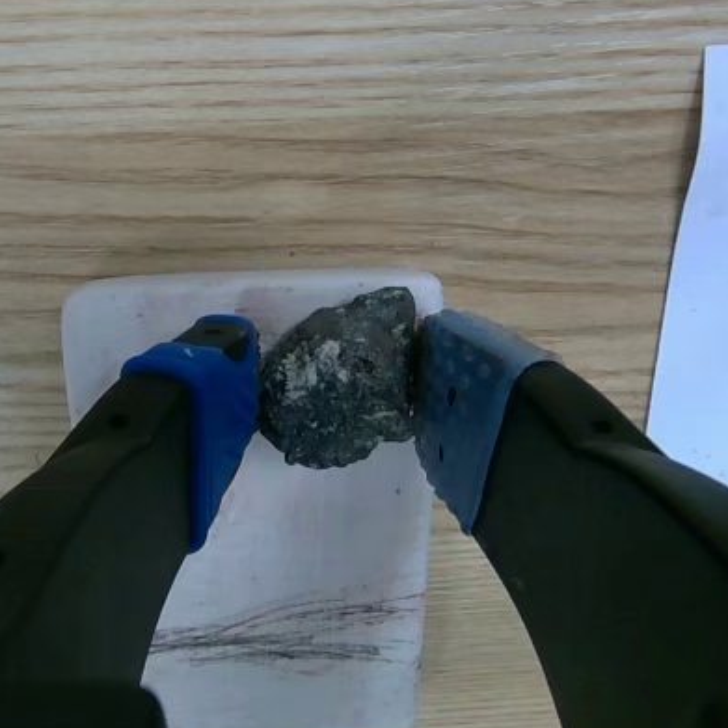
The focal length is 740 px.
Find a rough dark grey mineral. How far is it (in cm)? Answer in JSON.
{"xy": [336, 378], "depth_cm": 13.1}
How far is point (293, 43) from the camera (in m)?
0.117
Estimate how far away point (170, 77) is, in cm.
11.8
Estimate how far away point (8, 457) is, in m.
0.143
